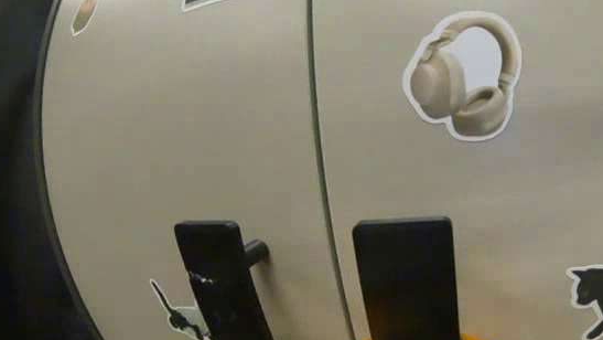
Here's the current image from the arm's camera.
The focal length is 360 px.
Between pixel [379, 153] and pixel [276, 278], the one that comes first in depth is pixel [379, 153].
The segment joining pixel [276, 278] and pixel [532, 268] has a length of 4.4 in.
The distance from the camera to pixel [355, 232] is 4.0 in.
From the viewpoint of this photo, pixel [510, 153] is 4.3 in away.
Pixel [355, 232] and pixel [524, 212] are 2.6 in apart.
